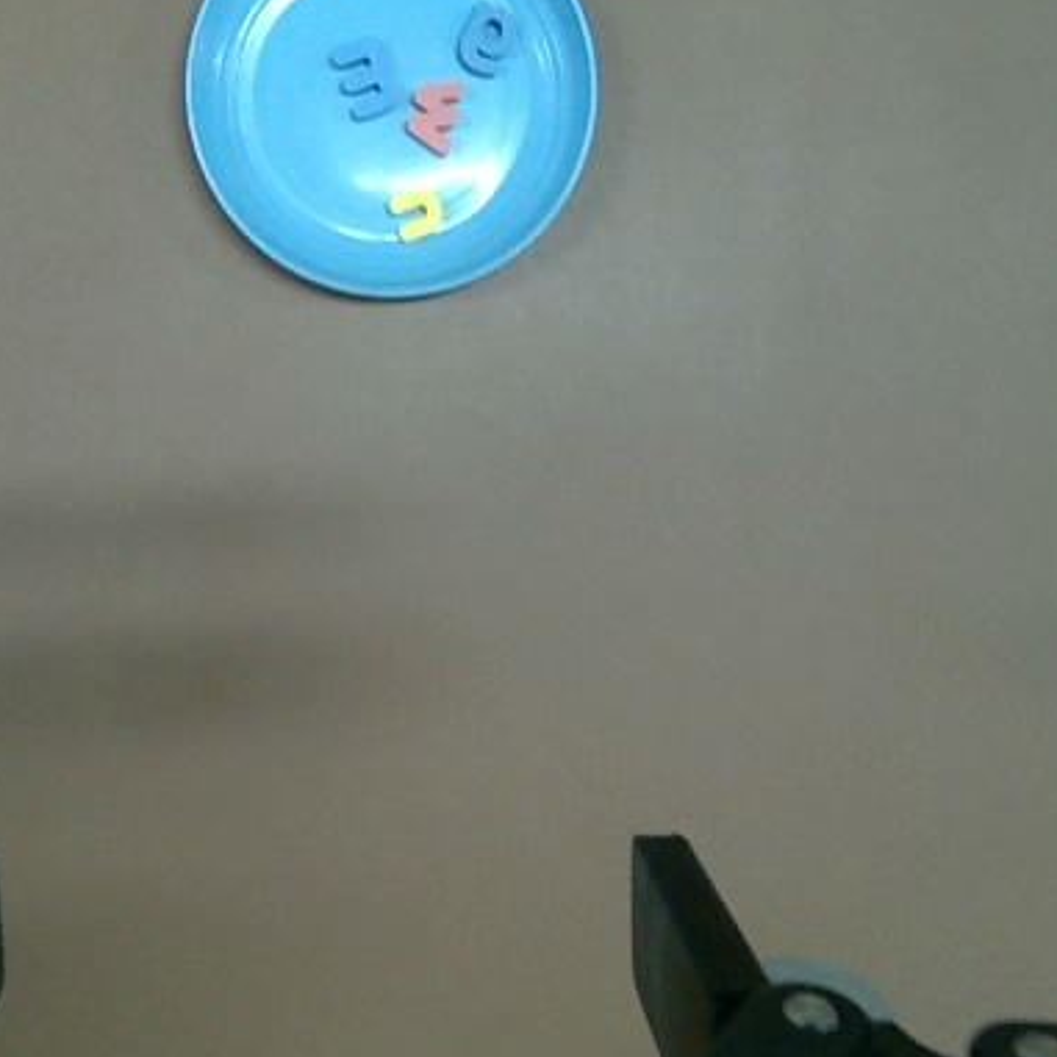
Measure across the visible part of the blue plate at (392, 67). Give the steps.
Actual span ≈ 19.6 cm
Edges: (187, 87), (595, 87)
Span in the image = 595 - 187 = 408 px
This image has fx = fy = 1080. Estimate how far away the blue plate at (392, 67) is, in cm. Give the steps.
Distance = focal length · actual span / span in the image = 1080 · 19.6 / 408 = 51.9 cm
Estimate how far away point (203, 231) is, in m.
0.539
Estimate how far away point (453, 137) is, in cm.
53.4
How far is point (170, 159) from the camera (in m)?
0.535
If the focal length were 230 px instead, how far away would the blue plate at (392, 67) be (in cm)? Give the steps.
Distance = focal length · actual span / span in the image = 230 · 19.6 / 408 = 11.0 cm
